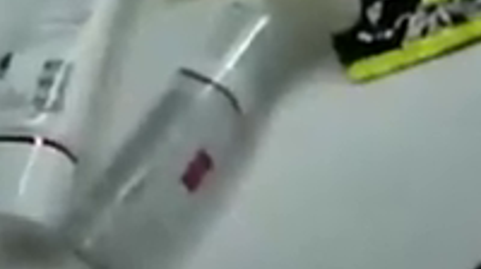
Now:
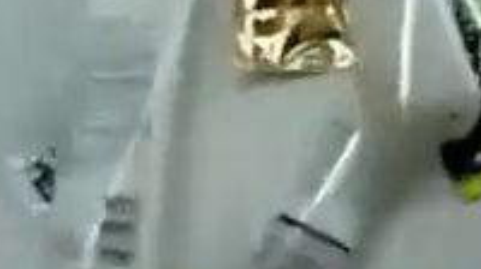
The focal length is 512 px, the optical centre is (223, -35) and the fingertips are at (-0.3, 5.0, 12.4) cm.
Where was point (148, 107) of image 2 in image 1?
[93, 5]
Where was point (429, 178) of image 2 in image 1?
[322, 62]
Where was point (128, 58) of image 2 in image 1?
out of view
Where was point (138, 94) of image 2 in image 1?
out of view
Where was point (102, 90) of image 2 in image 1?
out of view
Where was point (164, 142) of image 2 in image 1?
[105, 40]
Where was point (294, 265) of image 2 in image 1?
[193, 111]
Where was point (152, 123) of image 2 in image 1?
[95, 18]
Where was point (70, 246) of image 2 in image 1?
[12, 100]
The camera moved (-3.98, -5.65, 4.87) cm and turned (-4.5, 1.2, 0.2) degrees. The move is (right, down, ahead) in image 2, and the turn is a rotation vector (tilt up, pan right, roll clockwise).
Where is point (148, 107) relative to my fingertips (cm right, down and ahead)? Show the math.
In image 1: (93, 5)
Lens distortion: small
Without the rotation = (93, 5) rotated by (4.5, -1.2, -0.2) degrees = (82, -35)
Shift in y = -35 - 107 = -142 px
Pixels from centre = -35 - (-35) = 0 px
Depth = (focal length · move down - pixels from centre · move ahead) / shift = (512 · (-5.65) - 0 · 4.87) / (-142) = (-2892.8 - 0) / (-142) = -2892.8 / (-142) = 20.4 cm
Right of the camera ≈ -3.1 cm
Down from the camera ≈ 5.9 cm
From the fingertips = (right, down, depth) - fingertips = (-3.1, 5.9, 20.4) - (-0.3, 5.0, 12.4) = (-2.8, 0.9, 8.0) cm
Would the fingertips close on that exact spot? no
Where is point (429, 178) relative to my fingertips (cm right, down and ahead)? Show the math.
In image 1: (322, 62)
Lens distortion: too large to triangulate
Estimated depth ≈ 17.2 cm
Right of the camera ≈ 7.9 cm
Down from the camera ≈ 8.2 cm
From the fingertips = (right, down, depth) - fingertips = (7.9, 8.2, 17.2) - (-0.3, 5.0, 12.4) = (8.2, 3.2, 4.8) cm
Would the fingertips close on that exact spot? no
